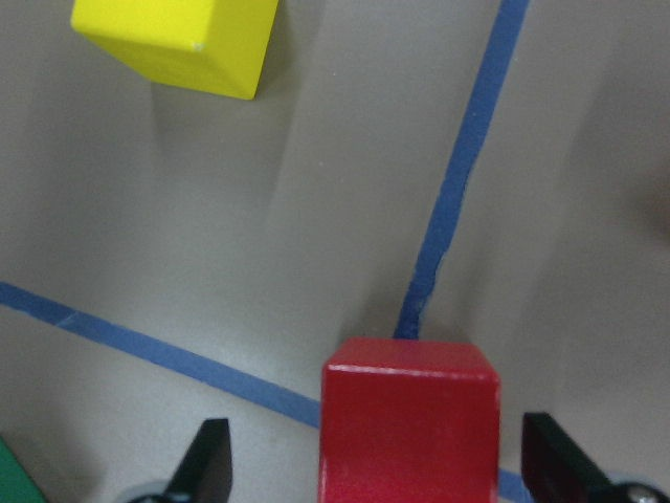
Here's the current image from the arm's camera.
depth from camera for the spot at pixel column 416, row 304
[A] 4.0 cm
[B] 8.5 cm
[C] 18.3 cm
[D] 1.8 cm
=> C
The spot at pixel column 187, row 189 — depth?
[A] 20.1 cm
[B] 12.6 cm
[C] 32.1 cm
[D] 51.2 cm
=> A
How much distance separates the camera from the spot at pixel column 157, row 321?
[A] 20.2 cm
[B] 186.9 cm
[C] 89.0 cm
[D] 42.4 cm
=> A
what's the real distance the spot at pixel column 539, row 318 to the spot at pixel column 5, row 462
[A] 22.7 cm
[B] 42.6 cm
=> A
quick q: the spot at pixel column 539, row 318 under 8.3 cm from the cam?
[A] Yes
[B] No
=> B
